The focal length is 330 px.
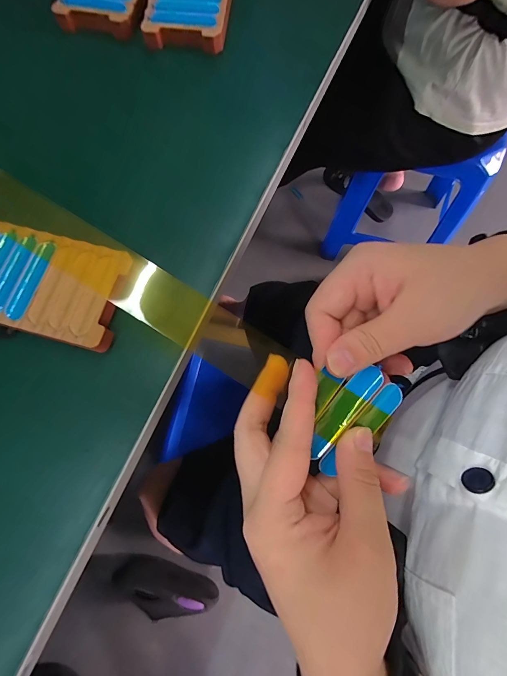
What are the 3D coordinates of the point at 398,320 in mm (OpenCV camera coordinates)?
(74, -9, 162)

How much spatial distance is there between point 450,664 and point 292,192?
111.5 centimetres

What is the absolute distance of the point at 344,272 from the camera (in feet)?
0.575

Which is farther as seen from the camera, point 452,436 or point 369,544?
point 452,436

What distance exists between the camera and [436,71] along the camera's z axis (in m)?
0.483

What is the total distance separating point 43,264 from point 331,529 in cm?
25.5

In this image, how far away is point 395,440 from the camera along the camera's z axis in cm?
25.8

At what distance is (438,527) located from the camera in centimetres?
17.7

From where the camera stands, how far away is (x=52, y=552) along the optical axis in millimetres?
497

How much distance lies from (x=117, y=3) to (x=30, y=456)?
2.089 ft

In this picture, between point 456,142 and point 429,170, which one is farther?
point 429,170

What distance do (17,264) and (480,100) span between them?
2.132ft

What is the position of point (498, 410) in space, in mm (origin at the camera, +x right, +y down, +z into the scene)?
(135, 39, 175)

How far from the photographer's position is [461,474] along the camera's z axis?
0.571 feet

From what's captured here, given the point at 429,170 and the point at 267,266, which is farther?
the point at 267,266

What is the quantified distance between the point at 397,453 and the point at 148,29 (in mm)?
429

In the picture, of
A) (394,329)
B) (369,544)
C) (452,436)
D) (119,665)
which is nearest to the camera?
(369,544)

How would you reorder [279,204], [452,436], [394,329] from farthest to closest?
[279,204] > [452,436] > [394,329]

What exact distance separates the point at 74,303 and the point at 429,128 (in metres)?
0.612

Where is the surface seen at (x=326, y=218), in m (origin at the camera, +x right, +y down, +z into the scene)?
(0.244, -0.394, 1.065)

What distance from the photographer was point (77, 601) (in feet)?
2.526

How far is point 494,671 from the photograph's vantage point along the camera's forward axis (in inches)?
5.26

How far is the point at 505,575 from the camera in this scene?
143 mm
